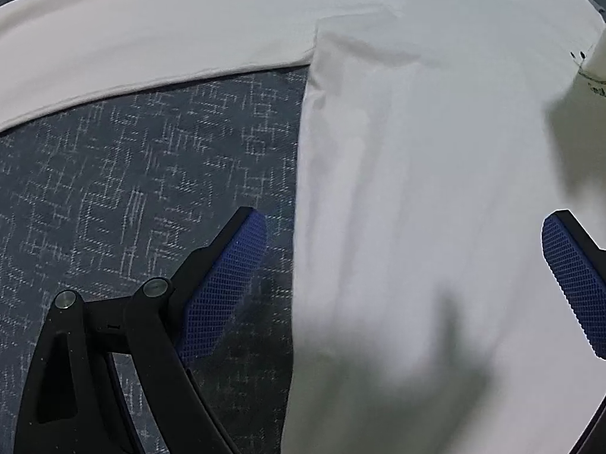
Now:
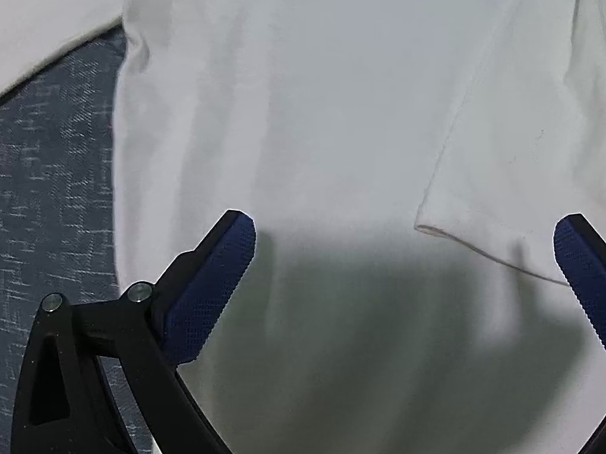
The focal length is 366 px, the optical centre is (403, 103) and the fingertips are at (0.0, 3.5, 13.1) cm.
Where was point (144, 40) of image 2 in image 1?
[324, 87]
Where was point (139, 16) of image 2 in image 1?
[323, 68]
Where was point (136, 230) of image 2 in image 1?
[314, 228]
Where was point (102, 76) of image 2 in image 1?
[282, 103]
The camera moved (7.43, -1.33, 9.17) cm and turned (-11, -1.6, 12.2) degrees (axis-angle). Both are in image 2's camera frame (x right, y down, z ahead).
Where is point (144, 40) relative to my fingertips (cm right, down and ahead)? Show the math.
Same point in image 1: (324, 87)
Lens distortion: too large to triangulate
Depth ≈ 14.6 cm
Right of the camera ≈ -12.8 cm
Down from the camera ≈ -3.2 cm
Offset = (right, down, depth) - fingertips = (-12.8, -3.2, 14.6) - (0.0, 3.5, 13.1) = (-12.8, -6.7, 1.5) cm
If I closed now, would that point be between the fingertips? no
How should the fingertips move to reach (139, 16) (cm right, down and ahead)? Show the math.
Same point in image 1: (323, 68)
Lens distortion: too large to triangulate
Depth ≈ 14.4 cm
Right of the camera ≈ -13.2 cm
Down from the camera ≈ -4.4 cm
Offset = (right, down, depth) - fingertips = (-13.2, -4.4, 14.4) - (0.0, 3.5, 13.1) = (-13.2, -7.9, 1.3) cm
If I closed now, would that point be between the fingertips? no
